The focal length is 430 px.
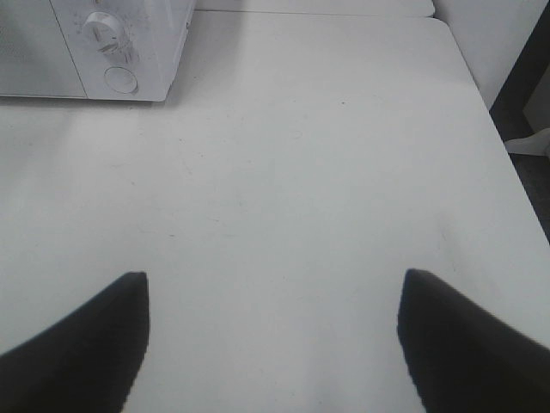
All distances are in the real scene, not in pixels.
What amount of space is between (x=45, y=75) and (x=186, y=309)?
0.319m

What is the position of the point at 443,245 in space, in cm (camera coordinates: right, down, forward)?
(15.8, 5.2, 40.3)

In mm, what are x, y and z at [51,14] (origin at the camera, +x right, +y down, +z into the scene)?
(-221, -174, 430)

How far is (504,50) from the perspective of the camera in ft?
1.743

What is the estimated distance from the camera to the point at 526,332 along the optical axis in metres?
0.352

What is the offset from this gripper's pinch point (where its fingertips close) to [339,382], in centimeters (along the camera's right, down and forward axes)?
(4.7, 11.2, 20.1)

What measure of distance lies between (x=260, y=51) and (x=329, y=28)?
0.392ft

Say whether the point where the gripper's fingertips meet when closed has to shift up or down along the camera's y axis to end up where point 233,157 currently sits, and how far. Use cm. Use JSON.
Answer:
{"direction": "up", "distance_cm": 6.6}

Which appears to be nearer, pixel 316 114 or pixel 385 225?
pixel 385 225

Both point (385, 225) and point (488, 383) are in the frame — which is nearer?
point (488, 383)

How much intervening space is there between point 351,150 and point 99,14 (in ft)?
0.967

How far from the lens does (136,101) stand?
0.532 meters

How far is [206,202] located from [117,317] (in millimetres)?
336

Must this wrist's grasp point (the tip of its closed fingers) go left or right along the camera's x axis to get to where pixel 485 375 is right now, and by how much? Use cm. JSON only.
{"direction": "right", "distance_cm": 3.8}

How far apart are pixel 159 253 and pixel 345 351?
182mm

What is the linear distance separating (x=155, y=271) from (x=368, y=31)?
478 millimetres

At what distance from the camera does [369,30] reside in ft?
2.133

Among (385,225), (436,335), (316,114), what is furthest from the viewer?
(316,114)

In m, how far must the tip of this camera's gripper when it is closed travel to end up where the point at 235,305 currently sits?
0.250

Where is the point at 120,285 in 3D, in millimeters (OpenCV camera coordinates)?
(-37, 23, 105)

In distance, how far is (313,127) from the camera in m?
0.507

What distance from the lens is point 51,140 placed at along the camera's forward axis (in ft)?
1.586

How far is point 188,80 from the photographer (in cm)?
56.2

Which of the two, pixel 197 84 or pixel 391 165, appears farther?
pixel 197 84

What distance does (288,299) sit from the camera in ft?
1.190

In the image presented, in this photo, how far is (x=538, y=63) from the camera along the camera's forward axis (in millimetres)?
1539

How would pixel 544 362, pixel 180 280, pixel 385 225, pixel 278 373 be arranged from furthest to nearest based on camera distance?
pixel 385 225
pixel 180 280
pixel 278 373
pixel 544 362
